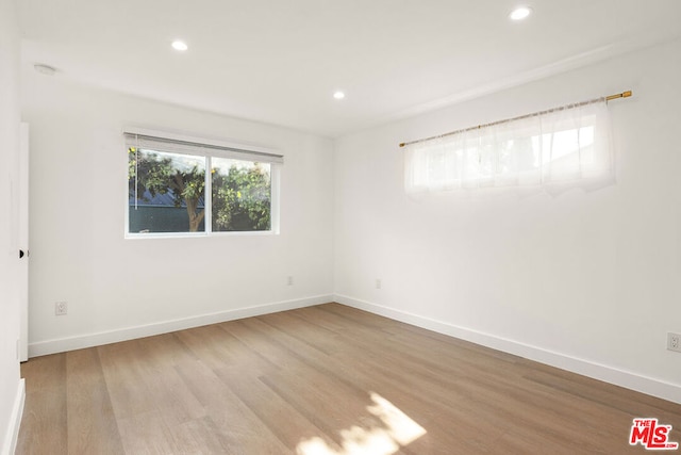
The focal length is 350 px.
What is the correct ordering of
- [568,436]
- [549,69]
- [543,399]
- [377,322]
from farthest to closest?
1. [377,322]
2. [549,69]
3. [543,399]
4. [568,436]

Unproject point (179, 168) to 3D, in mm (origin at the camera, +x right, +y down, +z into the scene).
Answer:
(-1773, -644, 3816)

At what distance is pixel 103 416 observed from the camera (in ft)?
6.90

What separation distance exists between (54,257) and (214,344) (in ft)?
5.21

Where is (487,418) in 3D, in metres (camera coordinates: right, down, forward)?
(0.89, 1.15, 2.10)

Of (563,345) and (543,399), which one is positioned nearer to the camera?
(543,399)

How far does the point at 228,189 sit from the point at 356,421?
3.04m

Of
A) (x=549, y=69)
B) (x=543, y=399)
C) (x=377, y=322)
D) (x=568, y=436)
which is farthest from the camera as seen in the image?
(x=377, y=322)

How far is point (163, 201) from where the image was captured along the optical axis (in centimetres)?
371

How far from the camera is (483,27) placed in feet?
7.24

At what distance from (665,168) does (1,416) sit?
157 inches

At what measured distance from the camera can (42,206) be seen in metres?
2.99

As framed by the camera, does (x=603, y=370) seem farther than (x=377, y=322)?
No

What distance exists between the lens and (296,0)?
76.8 inches

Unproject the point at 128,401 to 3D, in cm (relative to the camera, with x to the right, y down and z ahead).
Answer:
(-139, 114, 228)

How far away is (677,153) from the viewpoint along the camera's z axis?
7.51 ft

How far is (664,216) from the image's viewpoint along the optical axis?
2.34 metres

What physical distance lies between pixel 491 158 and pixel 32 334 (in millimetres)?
4338

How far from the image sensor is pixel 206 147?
12.7ft

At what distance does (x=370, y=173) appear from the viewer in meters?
4.52

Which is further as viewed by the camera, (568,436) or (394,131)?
(394,131)

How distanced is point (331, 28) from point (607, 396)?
10.0 ft

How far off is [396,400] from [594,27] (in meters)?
2.71
